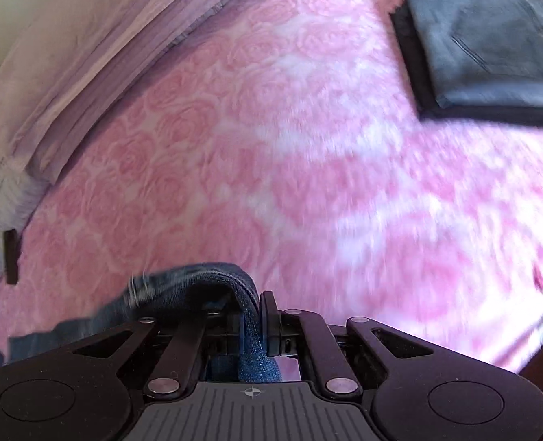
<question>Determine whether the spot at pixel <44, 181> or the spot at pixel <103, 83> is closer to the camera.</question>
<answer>The spot at pixel <103, 83> is nearer the lens.</answer>
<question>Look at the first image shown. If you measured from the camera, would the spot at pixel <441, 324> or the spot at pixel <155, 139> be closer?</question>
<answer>I'd say the spot at pixel <441, 324>.</answer>
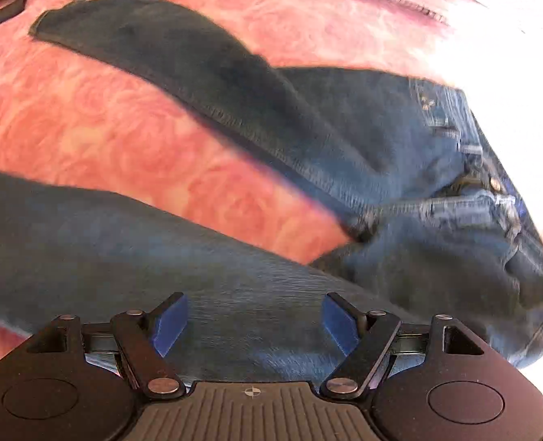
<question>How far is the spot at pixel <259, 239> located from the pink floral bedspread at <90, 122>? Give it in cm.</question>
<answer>Close to 25.8 centimeters.</answer>
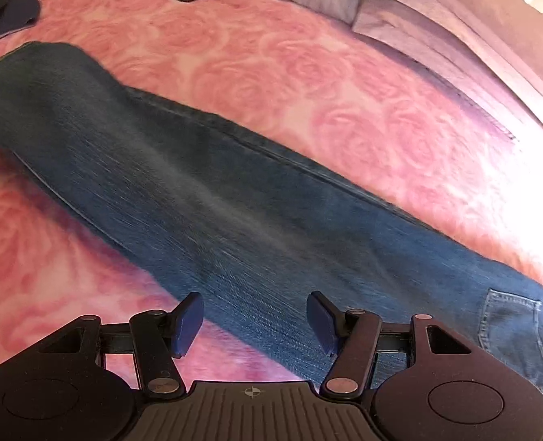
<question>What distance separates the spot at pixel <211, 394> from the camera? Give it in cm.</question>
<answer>Approximately 5.4 centimeters.</answer>
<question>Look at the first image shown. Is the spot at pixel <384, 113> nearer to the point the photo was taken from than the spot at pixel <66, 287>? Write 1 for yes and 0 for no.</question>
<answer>1</answer>
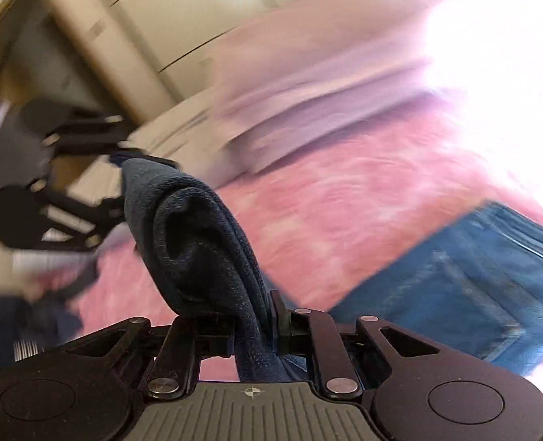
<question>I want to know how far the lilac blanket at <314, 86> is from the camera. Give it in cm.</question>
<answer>About 59.0 centimeters.</answer>
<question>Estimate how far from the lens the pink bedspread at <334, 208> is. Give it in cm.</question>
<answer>53.5 centimeters, roughly.</answer>
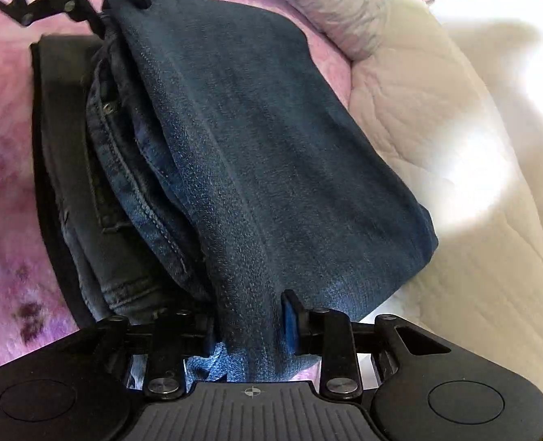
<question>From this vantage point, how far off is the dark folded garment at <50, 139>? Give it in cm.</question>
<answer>About 17.0 centimeters from the camera.</answer>
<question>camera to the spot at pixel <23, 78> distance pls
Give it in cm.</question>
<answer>Roughly 18.6 centimeters from the viewpoint.</answer>
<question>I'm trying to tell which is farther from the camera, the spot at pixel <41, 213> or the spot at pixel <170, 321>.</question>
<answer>Farther: the spot at pixel <41, 213></answer>
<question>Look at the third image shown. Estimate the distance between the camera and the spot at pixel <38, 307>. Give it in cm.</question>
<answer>The camera is 18.8 centimeters from the spot at pixel <38, 307>.</answer>
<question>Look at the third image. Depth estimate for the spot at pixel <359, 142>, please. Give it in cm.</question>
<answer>Estimated at 37.1 centimeters.</answer>
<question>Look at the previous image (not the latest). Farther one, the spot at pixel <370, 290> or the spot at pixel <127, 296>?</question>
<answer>I think the spot at pixel <127, 296>.</answer>
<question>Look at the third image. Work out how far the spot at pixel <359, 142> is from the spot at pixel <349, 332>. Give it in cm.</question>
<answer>Roughly 32.2 centimeters in a straight line.</answer>
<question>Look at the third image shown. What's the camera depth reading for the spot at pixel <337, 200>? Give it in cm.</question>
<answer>Maybe 29.4 centimeters.</answer>
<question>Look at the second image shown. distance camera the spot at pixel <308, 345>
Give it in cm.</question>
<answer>17.8 centimeters or so.</answer>
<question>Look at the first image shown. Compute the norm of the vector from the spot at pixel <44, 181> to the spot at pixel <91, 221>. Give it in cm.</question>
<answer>~29.0 centimeters</answer>
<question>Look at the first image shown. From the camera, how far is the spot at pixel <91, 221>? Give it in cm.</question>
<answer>That's 57.0 centimeters.</answer>
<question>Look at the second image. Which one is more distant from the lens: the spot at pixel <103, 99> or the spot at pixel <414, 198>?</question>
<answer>That would be the spot at pixel <103, 99>.</answer>
